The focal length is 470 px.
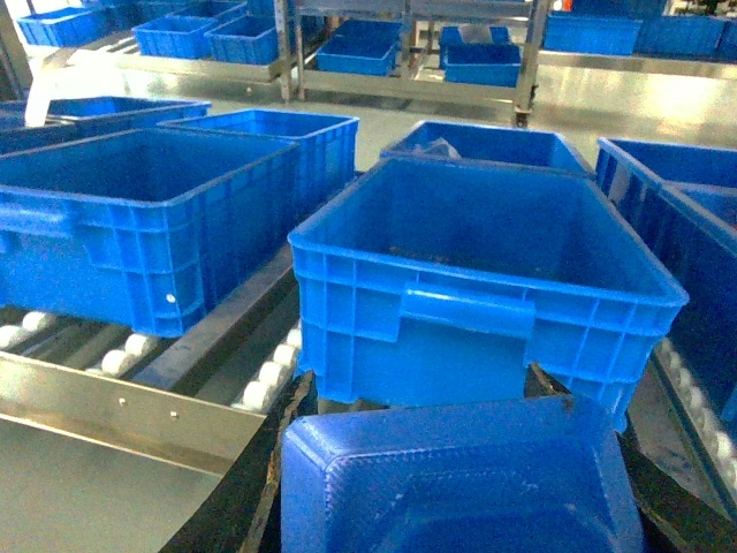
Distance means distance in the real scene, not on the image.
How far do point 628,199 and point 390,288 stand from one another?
678mm

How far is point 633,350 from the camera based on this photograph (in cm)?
35.1

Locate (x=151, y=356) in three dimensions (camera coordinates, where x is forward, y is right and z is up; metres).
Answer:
(0.525, -0.259, -0.081)

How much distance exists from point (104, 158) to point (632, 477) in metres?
0.882

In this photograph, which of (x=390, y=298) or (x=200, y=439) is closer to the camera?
(x=390, y=298)

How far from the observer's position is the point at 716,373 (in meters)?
0.494

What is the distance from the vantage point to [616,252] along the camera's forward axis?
19.32 inches

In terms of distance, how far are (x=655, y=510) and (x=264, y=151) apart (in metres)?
0.858

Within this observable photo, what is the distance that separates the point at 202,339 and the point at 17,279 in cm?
23.9

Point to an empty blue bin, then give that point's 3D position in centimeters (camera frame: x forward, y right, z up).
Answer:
[461, 283], at (35.5, 6.3, 0.1)

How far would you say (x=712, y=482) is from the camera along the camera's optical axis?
43.5 cm

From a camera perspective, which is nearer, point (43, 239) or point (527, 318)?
point (527, 318)

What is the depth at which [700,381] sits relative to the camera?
0.524m

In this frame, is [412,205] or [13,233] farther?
[412,205]

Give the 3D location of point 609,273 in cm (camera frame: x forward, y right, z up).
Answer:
(50.9, 25.4, 1.3)

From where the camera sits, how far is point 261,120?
49.49 inches

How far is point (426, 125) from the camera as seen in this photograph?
116.9cm

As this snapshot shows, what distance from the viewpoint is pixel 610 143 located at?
1023 mm
